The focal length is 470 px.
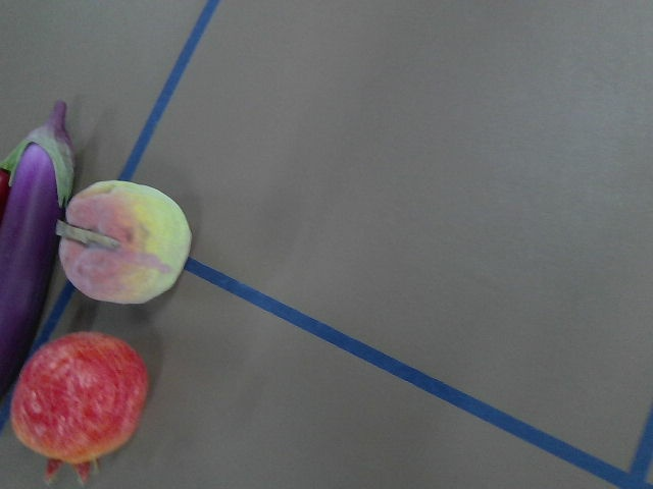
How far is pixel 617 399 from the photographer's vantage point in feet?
0.96

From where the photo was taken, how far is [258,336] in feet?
1.11

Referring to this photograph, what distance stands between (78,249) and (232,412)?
0.16 m

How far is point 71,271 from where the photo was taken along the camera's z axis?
324mm

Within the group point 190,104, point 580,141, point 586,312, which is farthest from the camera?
point 190,104

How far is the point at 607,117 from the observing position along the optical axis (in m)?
0.33

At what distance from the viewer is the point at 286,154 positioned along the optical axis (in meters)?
0.36

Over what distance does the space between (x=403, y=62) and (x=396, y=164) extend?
0.267ft

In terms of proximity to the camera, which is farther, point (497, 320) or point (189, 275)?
point (189, 275)

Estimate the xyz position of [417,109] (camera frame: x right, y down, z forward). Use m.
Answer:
(0.068, -0.099, 0.349)

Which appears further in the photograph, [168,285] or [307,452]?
[168,285]

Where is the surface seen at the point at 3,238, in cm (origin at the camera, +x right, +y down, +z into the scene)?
(-25.7, -0.3, 37.2)

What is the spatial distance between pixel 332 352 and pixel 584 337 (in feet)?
0.54

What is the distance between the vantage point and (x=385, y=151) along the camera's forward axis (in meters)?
0.35

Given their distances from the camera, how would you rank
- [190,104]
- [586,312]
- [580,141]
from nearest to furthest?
[586,312] → [580,141] → [190,104]

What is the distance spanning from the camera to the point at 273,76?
0.37 m

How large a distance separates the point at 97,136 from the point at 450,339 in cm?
32.3

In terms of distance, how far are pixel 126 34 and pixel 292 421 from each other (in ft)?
1.14

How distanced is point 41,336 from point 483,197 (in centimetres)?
35.8

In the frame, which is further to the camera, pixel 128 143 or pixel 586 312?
pixel 128 143

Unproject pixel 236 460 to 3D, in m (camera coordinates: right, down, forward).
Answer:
(-0.063, 0.153, 0.328)

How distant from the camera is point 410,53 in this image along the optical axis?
358 mm

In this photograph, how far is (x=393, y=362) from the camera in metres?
0.32
